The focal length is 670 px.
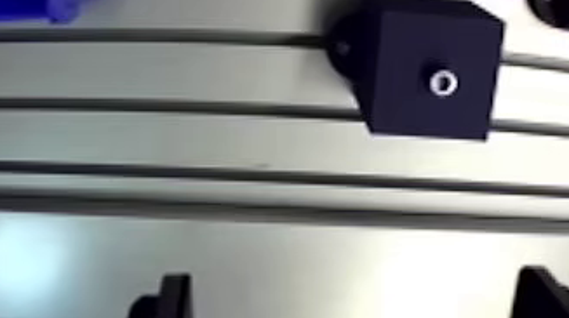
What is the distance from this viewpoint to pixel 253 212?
1.589ft

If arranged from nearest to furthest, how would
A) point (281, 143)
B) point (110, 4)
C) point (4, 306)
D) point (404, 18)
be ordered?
1. point (404, 18)
2. point (110, 4)
3. point (281, 143)
4. point (4, 306)

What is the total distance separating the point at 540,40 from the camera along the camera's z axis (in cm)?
44.2

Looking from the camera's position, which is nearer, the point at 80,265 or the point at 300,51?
the point at 300,51

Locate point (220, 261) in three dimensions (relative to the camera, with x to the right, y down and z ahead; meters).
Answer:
(-0.048, 0.076, 0.490)

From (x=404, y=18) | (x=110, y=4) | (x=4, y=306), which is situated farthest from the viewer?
(x=4, y=306)

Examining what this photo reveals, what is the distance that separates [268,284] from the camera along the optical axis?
0.501 m

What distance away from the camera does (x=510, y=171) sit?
1.580 feet

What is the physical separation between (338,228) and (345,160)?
0.050 m

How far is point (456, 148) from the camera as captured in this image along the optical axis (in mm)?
473

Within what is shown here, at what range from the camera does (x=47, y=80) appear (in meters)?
0.440

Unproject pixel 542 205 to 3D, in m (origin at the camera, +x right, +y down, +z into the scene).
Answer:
(0.202, 0.034, 0.497)

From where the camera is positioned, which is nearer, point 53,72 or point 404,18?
point 404,18

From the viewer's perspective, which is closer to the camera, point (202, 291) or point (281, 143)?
point (281, 143)

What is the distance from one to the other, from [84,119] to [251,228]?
14.3 cm

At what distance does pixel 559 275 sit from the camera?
1.674 ft

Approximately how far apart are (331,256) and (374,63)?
0.566ft

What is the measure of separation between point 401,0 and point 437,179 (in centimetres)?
14.4

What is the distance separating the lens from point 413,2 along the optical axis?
395 mm

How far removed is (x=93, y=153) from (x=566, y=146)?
350 mm

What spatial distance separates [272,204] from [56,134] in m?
0.164

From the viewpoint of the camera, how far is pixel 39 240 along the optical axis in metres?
0.475

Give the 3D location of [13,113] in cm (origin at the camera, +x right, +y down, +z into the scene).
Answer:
(-19.2, -3.4, 44.8)
